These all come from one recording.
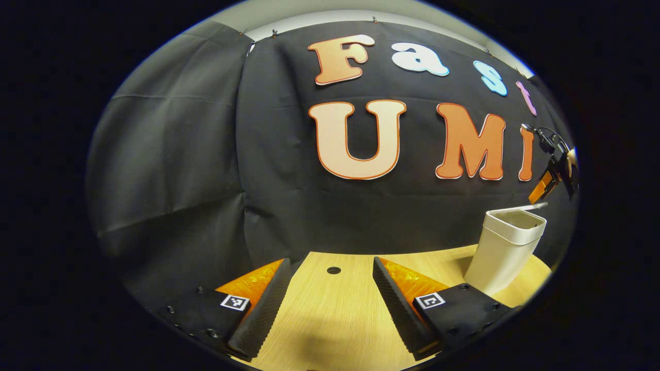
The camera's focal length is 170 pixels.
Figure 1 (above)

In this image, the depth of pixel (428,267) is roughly 0.537 m.
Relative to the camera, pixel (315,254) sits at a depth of 0.735 m.
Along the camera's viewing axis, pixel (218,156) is 0.449 m out.
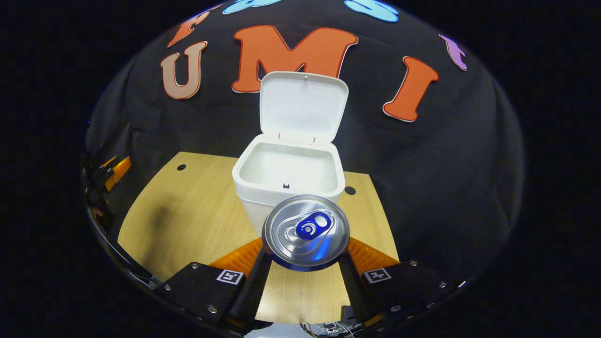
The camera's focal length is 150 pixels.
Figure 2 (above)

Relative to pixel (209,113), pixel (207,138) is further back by 0.093 m.
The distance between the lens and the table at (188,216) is 0.351 m.
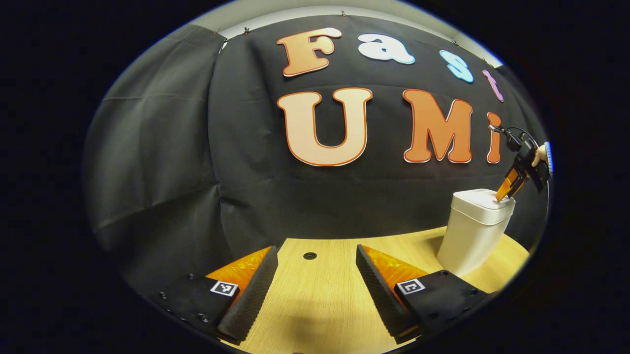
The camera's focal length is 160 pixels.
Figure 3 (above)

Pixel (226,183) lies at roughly 0.511 m from the camera.
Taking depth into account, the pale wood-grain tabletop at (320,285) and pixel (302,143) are 0.579 m apart.
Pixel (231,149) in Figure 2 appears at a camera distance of 0.556 m.
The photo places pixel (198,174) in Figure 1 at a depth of 0.384 m.
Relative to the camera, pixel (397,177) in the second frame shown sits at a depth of 0.581 m.
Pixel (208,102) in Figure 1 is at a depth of 0.363 m.
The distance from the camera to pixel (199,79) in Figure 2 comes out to 0.301 m.
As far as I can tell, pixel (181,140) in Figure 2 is 0.500 m from the camera.
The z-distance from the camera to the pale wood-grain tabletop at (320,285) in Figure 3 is 0.439 m.
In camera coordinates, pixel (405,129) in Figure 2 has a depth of 0.408 m.
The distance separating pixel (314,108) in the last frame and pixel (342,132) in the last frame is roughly 0.138 m.
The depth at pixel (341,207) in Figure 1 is 0.624 m.
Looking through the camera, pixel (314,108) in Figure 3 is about 0.491 m away.
